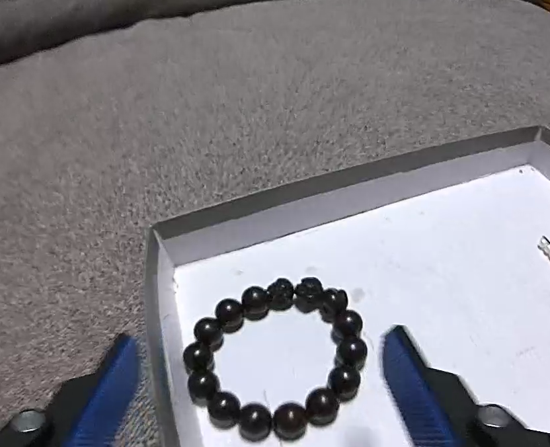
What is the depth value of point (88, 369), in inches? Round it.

7 in

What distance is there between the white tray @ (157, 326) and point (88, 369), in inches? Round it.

2 in

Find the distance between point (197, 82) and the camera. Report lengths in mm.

412 mm

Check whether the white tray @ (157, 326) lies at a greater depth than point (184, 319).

no

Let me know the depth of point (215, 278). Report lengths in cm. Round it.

22 cm

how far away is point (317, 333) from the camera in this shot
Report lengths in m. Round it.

0.19 m

